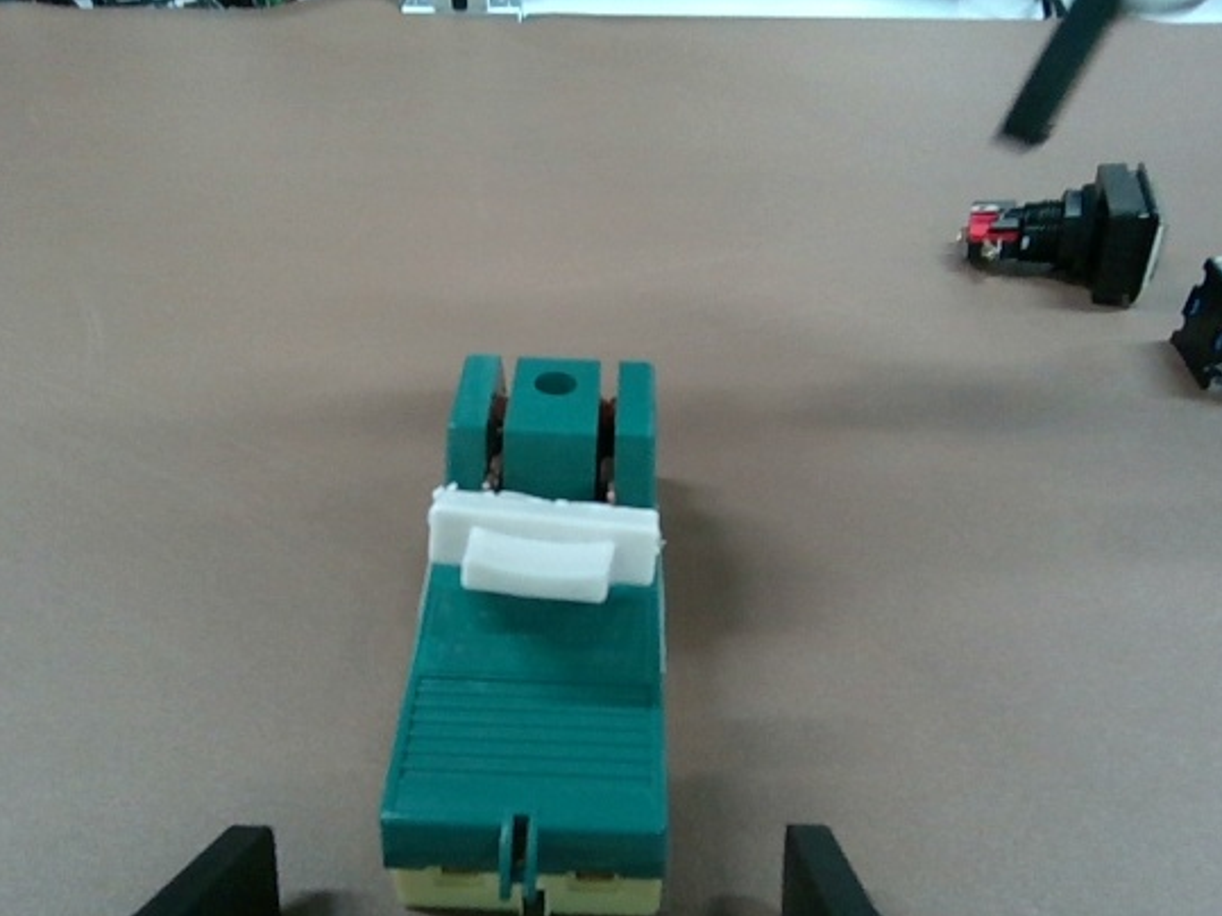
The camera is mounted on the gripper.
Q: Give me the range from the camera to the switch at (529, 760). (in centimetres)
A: 13.7 cm
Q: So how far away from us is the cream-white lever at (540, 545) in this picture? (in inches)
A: 5.5 in
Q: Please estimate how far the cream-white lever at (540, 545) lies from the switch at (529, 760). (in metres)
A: 0.034 m
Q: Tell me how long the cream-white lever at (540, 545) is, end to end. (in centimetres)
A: 3.8 cm
